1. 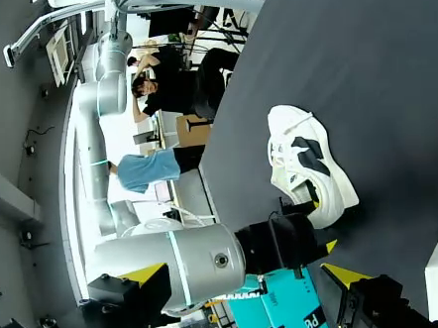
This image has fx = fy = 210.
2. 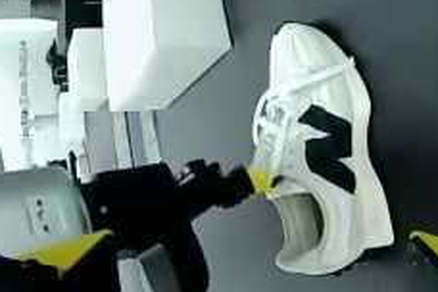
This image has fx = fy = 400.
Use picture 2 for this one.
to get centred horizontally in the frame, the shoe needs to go left.
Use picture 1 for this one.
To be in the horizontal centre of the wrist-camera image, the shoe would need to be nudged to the left.
